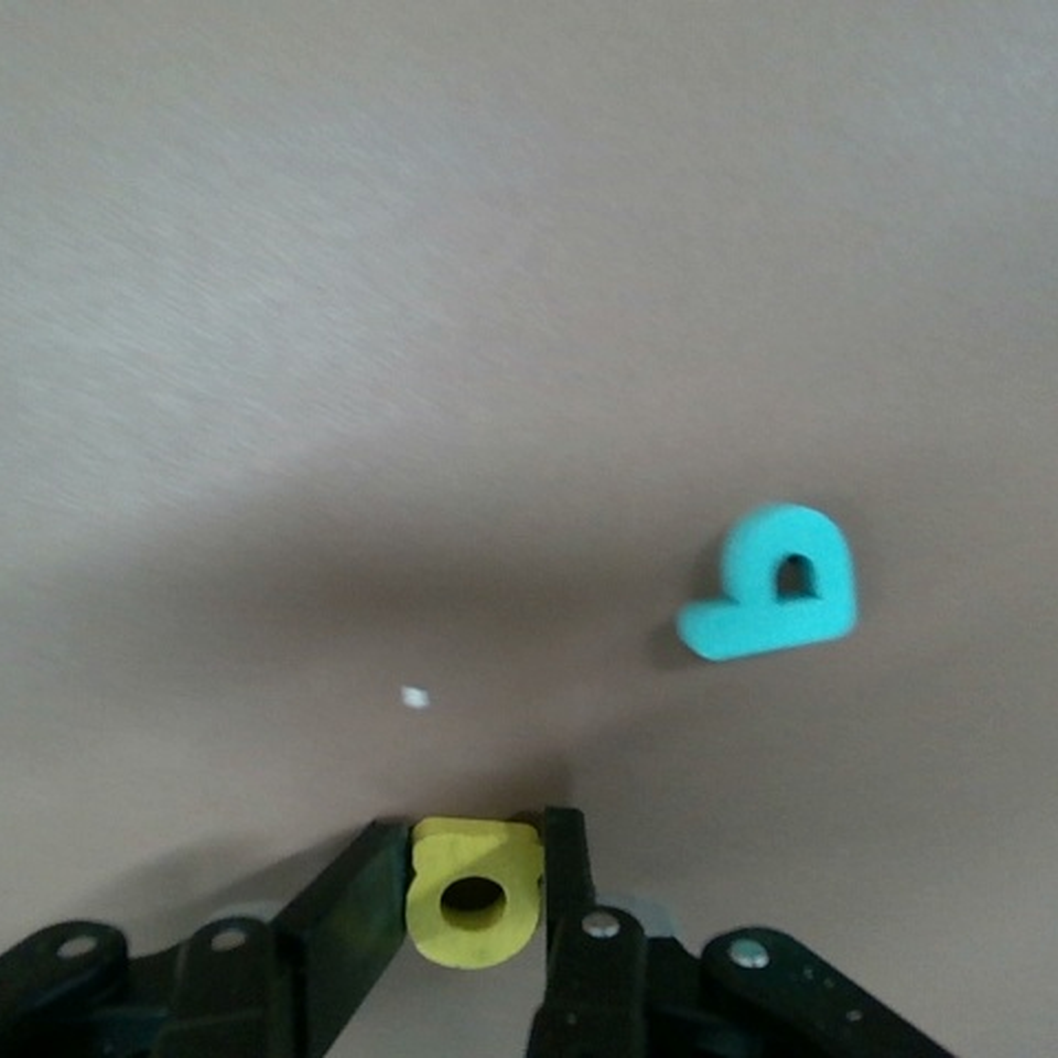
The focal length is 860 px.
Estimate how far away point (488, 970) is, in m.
0.159
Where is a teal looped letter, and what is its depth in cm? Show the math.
Location: (774, 589)
Opposite edges: (748, 513), (776, 649)
Size in the image = sqrt((776 - 748)^2 + (649 - 513)^2) = 139 px
Physical size ≈ 2.6 cm
Distance = focal length * physical size / size in the image = 860 * 2.6 / 139 = 16.1 cm
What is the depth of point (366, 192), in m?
0.145
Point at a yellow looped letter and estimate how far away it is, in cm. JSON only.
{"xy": [474, 900], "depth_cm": 15.7}
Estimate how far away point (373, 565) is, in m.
0.150
